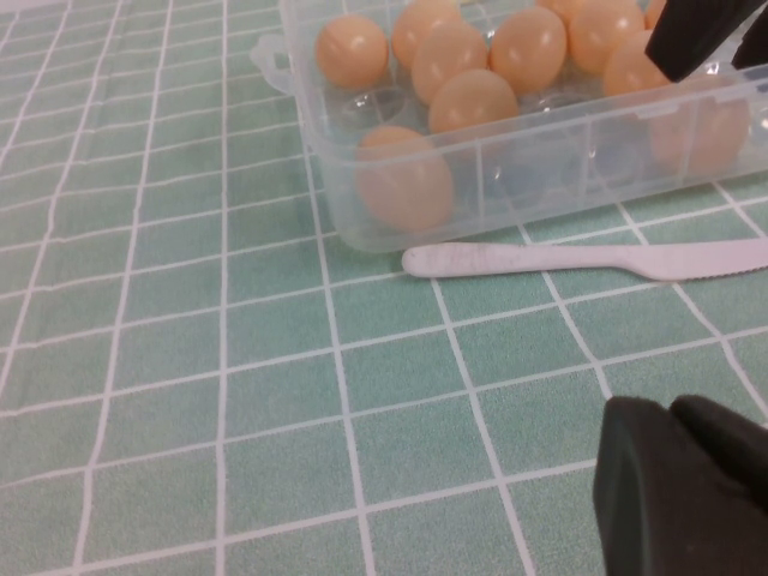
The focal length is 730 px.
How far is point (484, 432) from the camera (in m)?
0.26
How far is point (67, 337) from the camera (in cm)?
32.6
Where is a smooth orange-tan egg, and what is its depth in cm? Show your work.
Position in the image: (406, 192)
Edges: (355, 179), (451, 179)
Apparent span = 451 - 355 = 96 px
True span ~ 4.0 cm
Distance from the camera = focal length * true span / apparent span = 730 * 4.0 / 96 = 30.4 cm
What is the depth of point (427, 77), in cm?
38.3
